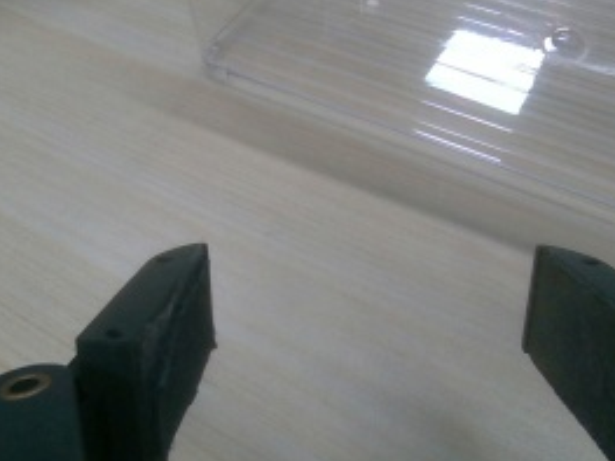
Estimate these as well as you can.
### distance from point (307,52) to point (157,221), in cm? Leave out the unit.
9.5

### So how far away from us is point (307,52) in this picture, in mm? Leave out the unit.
210

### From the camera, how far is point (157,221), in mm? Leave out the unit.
166

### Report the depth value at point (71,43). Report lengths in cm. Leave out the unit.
21.8

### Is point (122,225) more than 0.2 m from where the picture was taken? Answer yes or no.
no

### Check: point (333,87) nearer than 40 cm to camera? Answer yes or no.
yes

